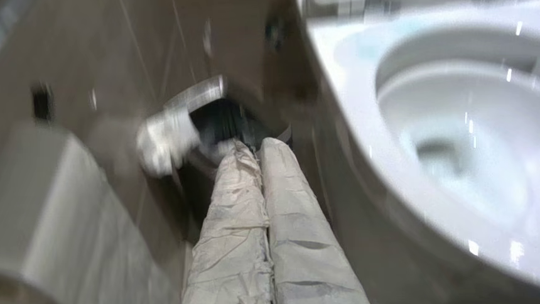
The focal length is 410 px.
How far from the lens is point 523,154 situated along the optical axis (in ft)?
2.145

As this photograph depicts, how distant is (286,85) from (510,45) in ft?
2.146

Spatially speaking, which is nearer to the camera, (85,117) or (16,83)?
(16,83)

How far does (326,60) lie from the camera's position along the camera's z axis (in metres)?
0.619

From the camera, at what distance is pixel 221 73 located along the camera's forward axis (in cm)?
117.7

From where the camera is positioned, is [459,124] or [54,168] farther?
[459,124]

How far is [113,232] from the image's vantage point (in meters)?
0.302

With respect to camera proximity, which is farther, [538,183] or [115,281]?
[538,183]

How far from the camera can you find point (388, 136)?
0.513 meters

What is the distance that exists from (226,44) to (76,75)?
689 mm

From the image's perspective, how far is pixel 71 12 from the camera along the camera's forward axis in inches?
18.25

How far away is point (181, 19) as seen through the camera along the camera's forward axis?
3.462 ft

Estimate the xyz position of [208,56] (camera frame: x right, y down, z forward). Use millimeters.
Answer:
(-174, -261, 1138)

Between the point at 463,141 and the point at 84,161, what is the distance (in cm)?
63.9

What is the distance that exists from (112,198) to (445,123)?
0.602m

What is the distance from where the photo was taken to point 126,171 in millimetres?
599

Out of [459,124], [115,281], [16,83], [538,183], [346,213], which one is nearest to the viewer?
[115,281]

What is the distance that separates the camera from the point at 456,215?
42.9cm

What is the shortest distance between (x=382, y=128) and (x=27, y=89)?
1.299 feet

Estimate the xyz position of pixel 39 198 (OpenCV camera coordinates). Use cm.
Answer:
(-13.4, 2.7, 22.2)

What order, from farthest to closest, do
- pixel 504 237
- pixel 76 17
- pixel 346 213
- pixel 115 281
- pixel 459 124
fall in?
pixel 346 213 → pixel 459 124 → pixel 76 17 → pixel 504 237 → pixel 115 281

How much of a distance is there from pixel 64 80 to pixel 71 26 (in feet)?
0.236

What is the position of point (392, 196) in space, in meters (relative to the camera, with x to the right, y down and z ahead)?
(0.129, 0.049, 0.458)
